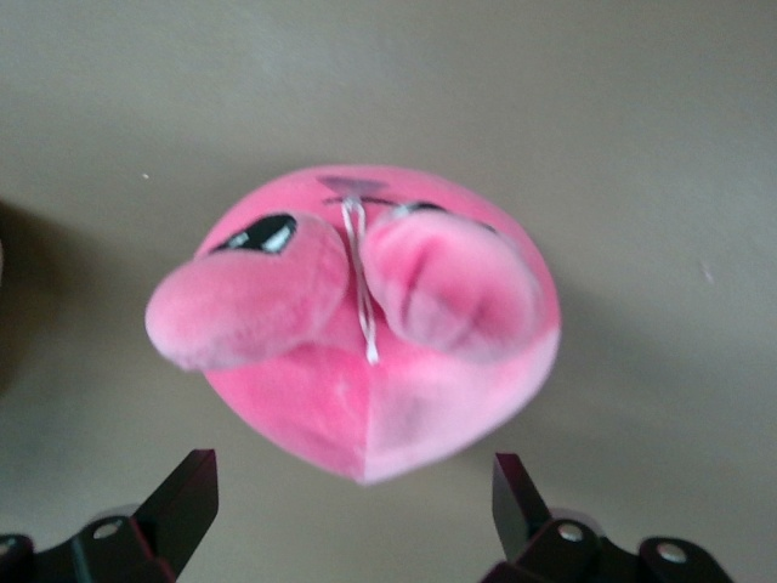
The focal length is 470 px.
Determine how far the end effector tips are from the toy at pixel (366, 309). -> My estimate: 5.6 cm.
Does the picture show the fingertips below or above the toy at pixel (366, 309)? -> The fingertips appear below the toy at pixel (366, 309) in the picture.
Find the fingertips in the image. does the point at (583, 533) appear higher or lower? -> In the image, the point at (583, 533) appears lower than the fingertips.
